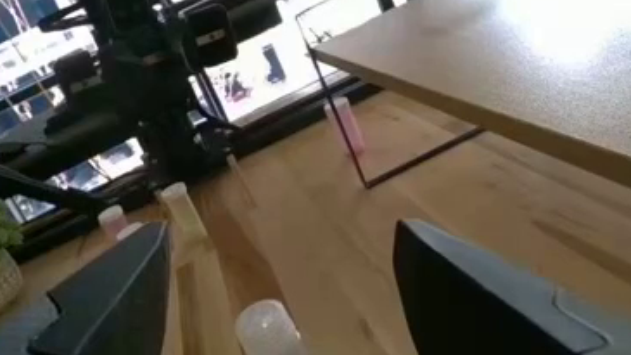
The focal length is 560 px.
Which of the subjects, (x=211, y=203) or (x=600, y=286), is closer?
(x=600, y=286)

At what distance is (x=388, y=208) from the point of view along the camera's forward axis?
0.504 meters

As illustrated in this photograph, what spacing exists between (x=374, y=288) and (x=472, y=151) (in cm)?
19.0

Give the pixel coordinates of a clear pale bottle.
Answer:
(275, 350)

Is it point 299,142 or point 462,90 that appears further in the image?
point 299,142

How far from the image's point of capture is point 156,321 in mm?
91

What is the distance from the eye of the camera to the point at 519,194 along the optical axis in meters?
0.451

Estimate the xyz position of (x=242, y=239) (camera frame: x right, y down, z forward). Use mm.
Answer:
(-73, 61, 551)

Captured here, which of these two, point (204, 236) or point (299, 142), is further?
point (299, 142)

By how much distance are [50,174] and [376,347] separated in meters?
0.865

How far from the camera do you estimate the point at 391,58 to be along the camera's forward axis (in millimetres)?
374

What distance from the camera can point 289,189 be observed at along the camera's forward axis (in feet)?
2.010

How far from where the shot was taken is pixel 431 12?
0.439 m

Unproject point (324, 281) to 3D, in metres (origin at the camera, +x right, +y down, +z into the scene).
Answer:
(0.005, 0.079, 0.441)

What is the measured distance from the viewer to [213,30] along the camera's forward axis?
59.9 cm

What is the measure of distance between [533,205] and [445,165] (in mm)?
113

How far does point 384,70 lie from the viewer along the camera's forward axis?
0.358m

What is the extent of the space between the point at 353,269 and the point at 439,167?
14.8cm
